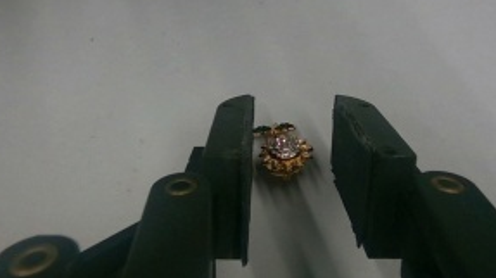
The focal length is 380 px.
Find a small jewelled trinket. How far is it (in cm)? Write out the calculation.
Pixel: (284, 154)
Endpoints: (262, 126), (300, 171)
Apparent span = √((300 - 262)² + (171 - 126)²) = 59 px
True span ≈ 1.6 cm
Depth = focal length · true span / apparent span = 380 · 1.6 / 59 = 10.3 cm
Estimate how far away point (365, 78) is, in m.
0.128
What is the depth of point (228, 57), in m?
0.133
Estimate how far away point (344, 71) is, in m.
0.129
